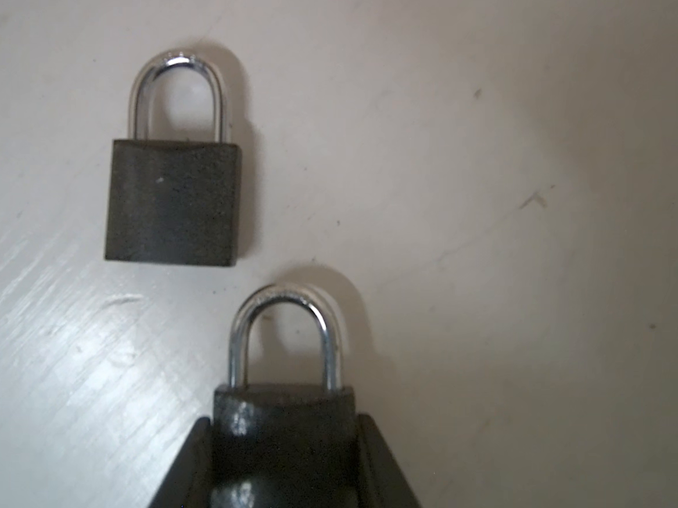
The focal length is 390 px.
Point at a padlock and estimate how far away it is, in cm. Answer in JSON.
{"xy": [176, 180], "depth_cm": 9.3}
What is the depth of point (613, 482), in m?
0.09
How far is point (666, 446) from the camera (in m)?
0.09
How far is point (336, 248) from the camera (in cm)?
10.2
